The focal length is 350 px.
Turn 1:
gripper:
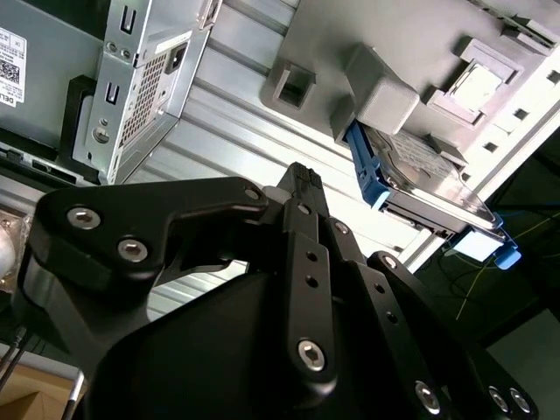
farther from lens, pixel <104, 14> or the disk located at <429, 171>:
The disk located at <429, 171>.
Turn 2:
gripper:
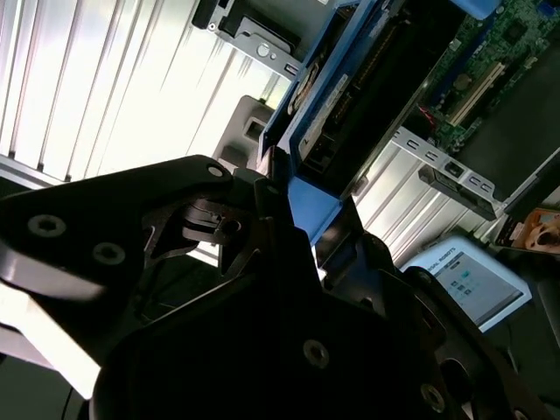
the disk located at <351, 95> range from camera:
5 inches.
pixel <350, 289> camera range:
4 inches.
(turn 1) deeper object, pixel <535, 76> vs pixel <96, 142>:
Pixel <535, 76>.
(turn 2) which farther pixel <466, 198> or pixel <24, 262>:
Pixel <466, 198>.
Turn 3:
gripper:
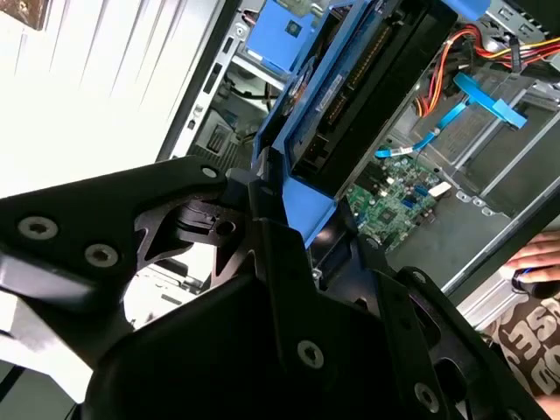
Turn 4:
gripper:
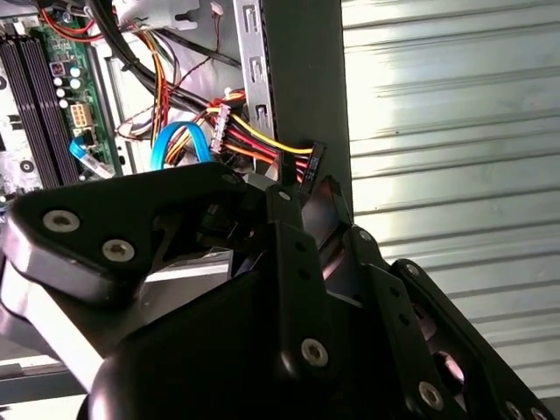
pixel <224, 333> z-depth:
3 inches.
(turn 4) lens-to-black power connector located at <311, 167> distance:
7 inches.
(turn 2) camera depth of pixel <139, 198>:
3 inches.
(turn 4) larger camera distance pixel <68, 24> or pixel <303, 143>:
Pixel <68, 24>.
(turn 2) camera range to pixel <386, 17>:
5 inches.
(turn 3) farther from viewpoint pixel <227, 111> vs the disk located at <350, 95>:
Pixel <227, 111>.
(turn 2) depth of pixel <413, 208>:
21 inches.
